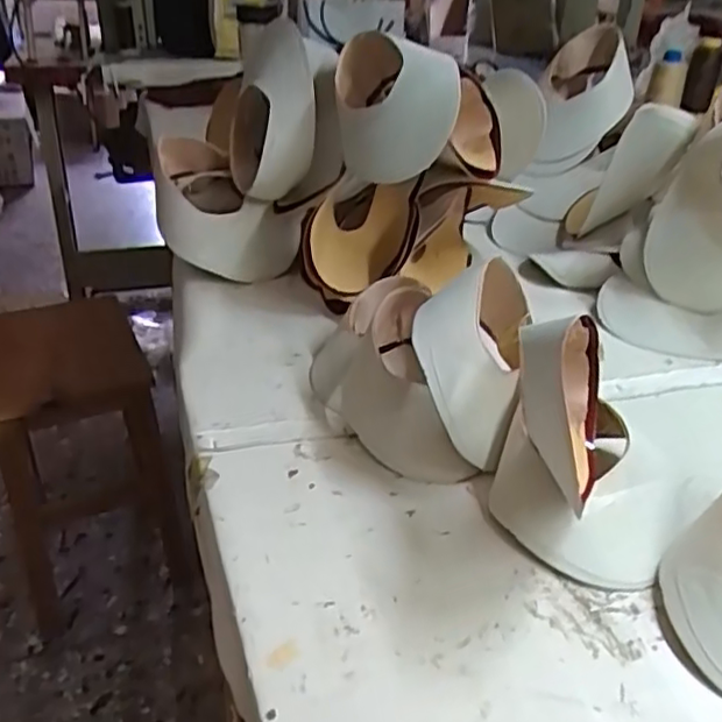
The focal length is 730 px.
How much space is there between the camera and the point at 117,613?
1.345 metres

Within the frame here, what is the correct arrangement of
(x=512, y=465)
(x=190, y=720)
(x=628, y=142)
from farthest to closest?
(x=190, y=720) → (x=628, y=142) → (x=512, y=465)

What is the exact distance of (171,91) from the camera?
169.4 centimetres

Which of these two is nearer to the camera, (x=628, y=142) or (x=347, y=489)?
(x=347, y=489)

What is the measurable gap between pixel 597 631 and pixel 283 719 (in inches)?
7.66

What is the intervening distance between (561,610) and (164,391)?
1489mm

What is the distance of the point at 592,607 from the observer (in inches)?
18.14

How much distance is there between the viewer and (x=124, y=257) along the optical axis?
2.237 m

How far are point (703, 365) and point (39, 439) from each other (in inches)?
56.52

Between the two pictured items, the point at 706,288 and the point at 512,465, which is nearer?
the point at 512,465

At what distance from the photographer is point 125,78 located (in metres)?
1.735

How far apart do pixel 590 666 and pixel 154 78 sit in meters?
1.643

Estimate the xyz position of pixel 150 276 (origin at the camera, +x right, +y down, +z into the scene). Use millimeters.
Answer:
(-648, -260, 2265)

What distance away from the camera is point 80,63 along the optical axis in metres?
1.767

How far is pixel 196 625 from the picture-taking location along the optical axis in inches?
49.90

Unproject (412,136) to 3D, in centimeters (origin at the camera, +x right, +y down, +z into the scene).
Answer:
(5.5, -23.8, 77.9)

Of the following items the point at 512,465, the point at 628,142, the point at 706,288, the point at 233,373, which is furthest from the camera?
the point at 628,142

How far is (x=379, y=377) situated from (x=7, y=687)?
3.157ft

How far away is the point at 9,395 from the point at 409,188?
88.5cm

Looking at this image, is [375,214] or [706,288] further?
[375,214]

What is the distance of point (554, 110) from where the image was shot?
3.633 ft

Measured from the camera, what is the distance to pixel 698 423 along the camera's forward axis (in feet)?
2.118

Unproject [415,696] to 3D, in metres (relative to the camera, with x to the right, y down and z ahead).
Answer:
(0.030, 0.185, 0.404)
